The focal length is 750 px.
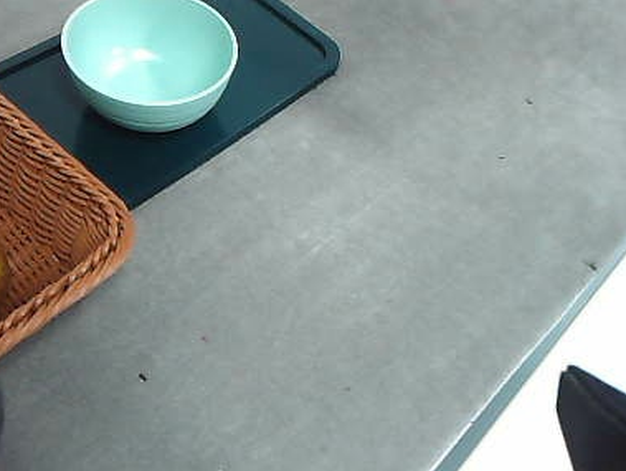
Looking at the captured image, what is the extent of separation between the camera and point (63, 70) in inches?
22.08

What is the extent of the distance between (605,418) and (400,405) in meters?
0.354

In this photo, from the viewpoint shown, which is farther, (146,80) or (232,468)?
(146,80)

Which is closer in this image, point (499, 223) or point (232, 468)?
point (232, 468)

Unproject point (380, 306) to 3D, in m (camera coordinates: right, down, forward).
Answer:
(0.044, 0.046, 0.489)

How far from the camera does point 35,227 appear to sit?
462 millimetres

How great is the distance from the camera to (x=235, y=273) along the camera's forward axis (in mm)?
486

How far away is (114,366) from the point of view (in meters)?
0.436

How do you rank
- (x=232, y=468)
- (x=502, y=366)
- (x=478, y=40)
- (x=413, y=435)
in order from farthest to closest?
(x=478, y=40) → (x=502, y=366) → (x=413, y=435) → (x=232, y=468)

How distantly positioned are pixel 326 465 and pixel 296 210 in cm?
17.7

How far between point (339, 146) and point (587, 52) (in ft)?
0.886

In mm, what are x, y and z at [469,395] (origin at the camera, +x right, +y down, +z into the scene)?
(95, 97, 464)

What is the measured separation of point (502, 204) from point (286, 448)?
0.248 m

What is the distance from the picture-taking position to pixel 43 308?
1.255 ft

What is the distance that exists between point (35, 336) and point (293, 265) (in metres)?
0.166

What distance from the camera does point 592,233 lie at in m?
0.554

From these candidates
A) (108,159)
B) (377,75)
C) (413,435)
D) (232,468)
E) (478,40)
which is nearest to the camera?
(232,468)

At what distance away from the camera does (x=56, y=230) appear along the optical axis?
45.2cm

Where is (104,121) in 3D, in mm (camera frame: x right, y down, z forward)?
(-152, -83, 539)

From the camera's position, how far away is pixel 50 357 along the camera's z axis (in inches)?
17.02

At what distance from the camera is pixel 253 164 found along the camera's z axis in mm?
542

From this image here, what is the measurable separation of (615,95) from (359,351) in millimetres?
349

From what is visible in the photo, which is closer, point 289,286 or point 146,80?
point 289,286
